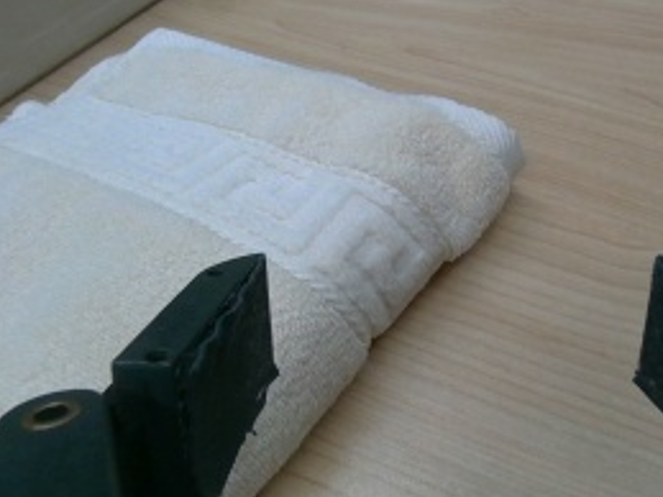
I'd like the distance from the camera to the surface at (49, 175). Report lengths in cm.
20.0
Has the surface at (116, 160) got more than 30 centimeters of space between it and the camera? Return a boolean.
false
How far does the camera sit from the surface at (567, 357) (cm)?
16.4
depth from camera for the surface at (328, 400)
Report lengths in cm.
15.9
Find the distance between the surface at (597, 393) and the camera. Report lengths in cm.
15.5
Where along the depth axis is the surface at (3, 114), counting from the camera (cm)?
32.4
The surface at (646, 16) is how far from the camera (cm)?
28.3
